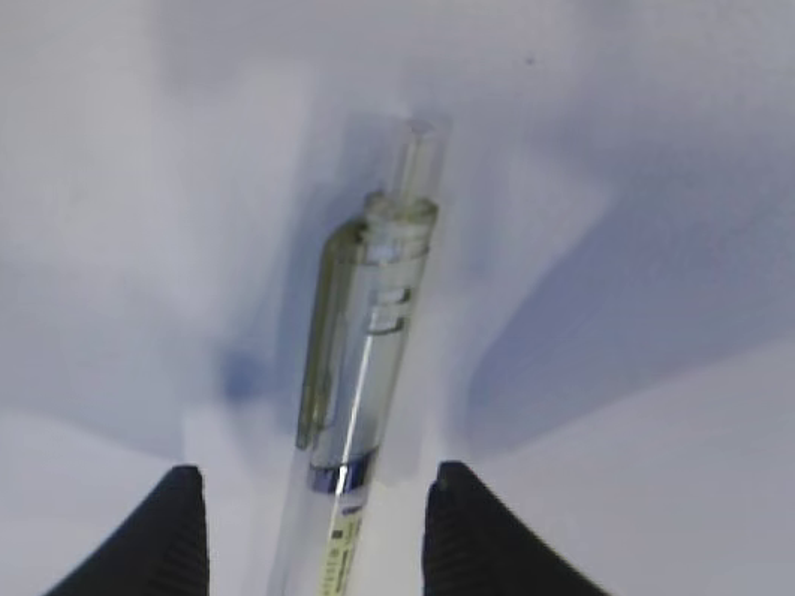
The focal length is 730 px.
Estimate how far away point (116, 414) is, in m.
0.138
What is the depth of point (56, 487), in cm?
14.9
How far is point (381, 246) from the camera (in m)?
0.107
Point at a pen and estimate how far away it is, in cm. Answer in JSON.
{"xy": [373, 258], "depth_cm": 10.8}
